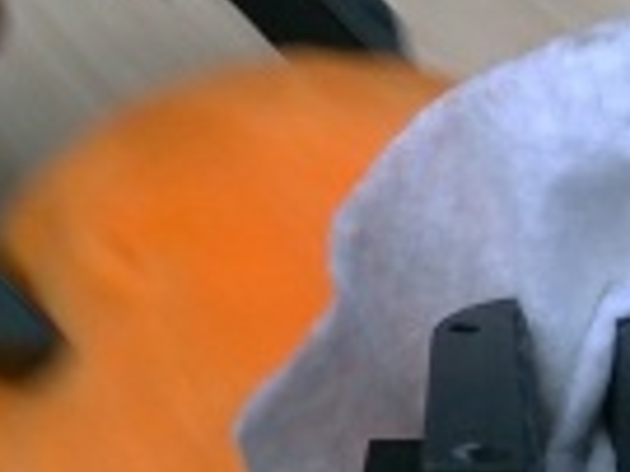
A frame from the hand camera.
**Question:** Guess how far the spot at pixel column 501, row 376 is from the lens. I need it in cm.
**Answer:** 8.4

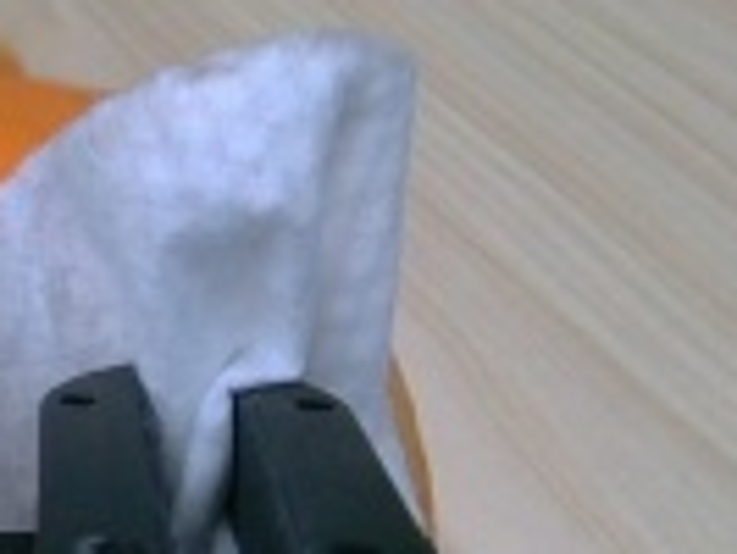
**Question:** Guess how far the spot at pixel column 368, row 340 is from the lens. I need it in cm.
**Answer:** 12.4

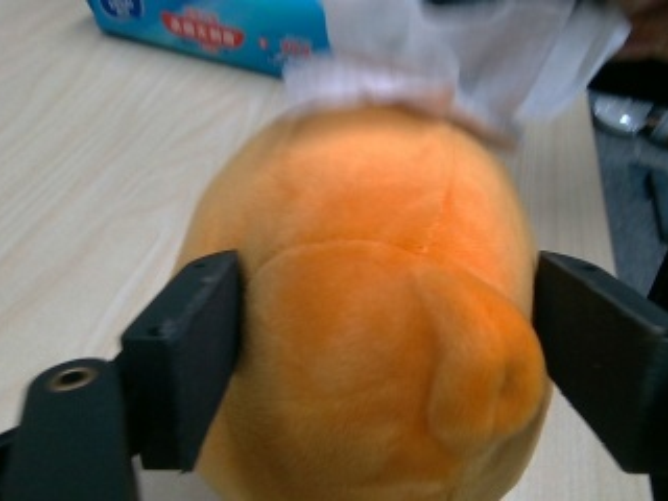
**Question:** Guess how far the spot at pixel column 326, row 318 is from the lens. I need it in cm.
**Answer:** 7.9

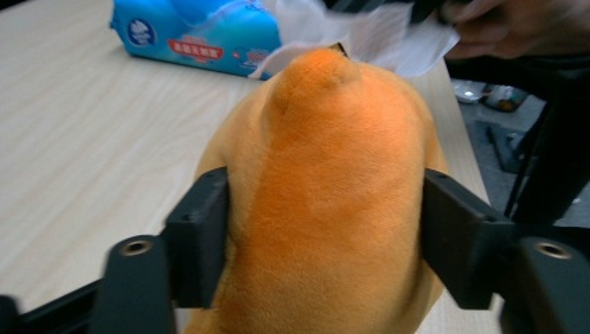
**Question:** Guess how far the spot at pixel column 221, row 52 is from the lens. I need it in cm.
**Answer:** 30.7

